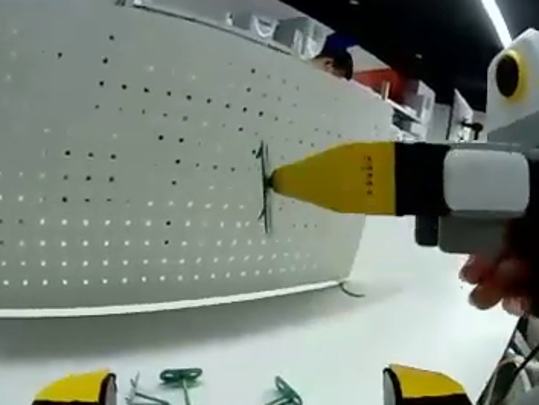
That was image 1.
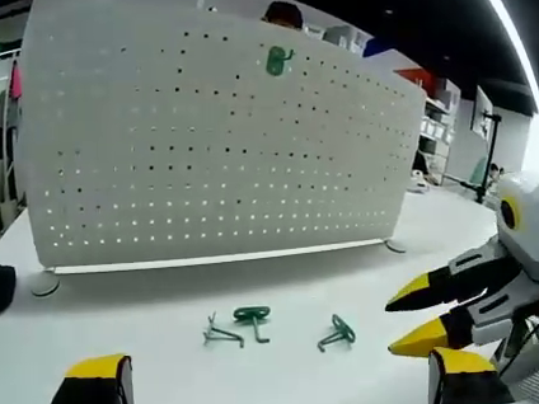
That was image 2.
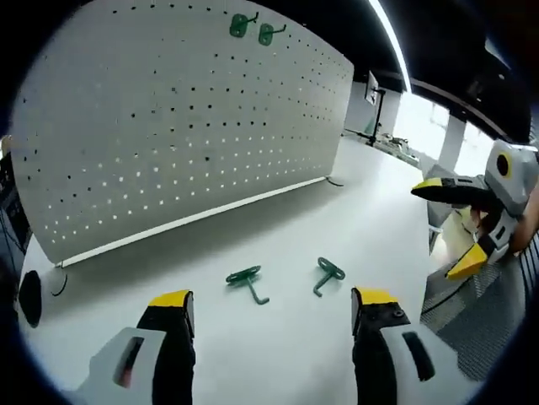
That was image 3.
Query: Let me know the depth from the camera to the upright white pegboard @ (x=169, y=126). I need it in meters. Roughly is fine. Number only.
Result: 0.18
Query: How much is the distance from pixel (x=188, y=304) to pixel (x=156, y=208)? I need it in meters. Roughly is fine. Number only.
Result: 0.19
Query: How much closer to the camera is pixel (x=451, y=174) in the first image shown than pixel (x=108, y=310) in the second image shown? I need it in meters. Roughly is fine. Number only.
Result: 0.17
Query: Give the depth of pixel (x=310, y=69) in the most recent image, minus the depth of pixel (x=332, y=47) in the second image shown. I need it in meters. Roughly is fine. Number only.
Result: -0.10
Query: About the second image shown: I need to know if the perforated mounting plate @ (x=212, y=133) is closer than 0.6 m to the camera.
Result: yes
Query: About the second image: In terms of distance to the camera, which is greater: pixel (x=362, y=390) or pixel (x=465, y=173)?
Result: pixel (x=465, y=173)
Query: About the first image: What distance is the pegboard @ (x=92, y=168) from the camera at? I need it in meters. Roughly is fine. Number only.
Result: 0.31
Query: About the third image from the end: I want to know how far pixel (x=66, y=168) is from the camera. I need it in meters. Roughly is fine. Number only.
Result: 0.29
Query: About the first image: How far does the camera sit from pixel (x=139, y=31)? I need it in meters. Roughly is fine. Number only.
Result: 0.29
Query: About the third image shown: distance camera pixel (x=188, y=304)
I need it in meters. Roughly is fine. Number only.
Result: 0.09
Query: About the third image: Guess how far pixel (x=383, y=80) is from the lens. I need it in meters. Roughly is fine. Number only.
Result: 3.22
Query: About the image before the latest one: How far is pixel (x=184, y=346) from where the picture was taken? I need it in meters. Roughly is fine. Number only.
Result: 0.25
